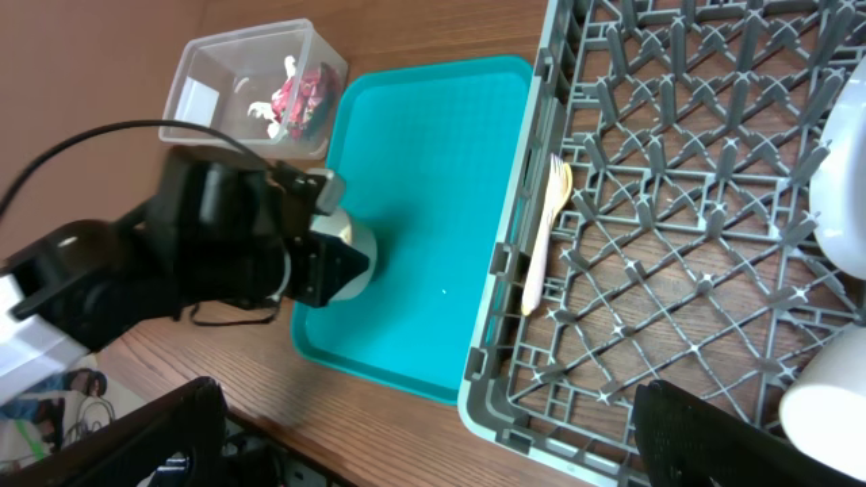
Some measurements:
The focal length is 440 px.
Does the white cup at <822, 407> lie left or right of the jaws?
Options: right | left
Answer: right
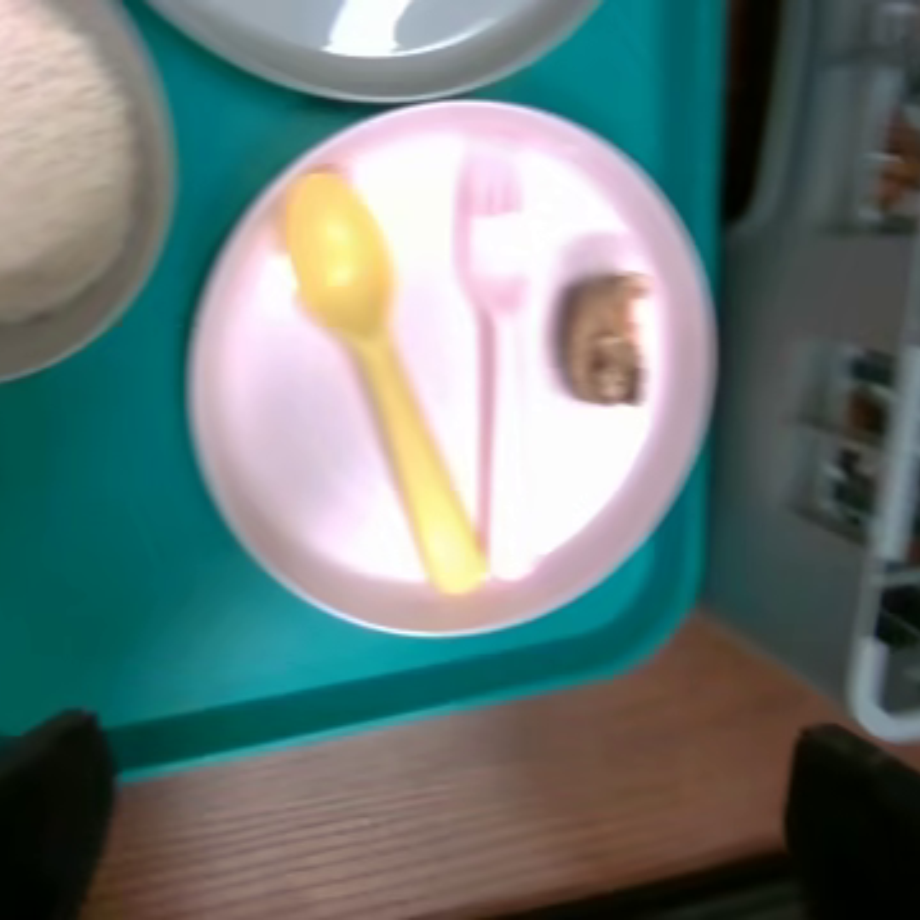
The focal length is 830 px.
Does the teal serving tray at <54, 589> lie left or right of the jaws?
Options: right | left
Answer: left
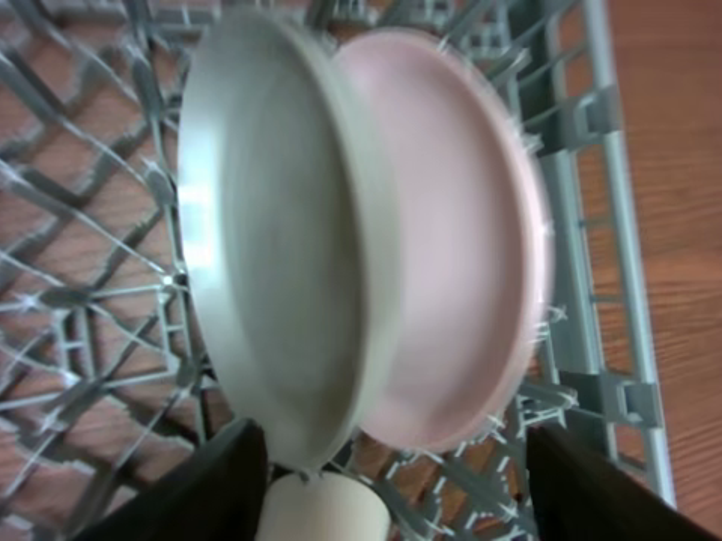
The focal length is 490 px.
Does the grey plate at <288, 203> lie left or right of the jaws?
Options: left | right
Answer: left
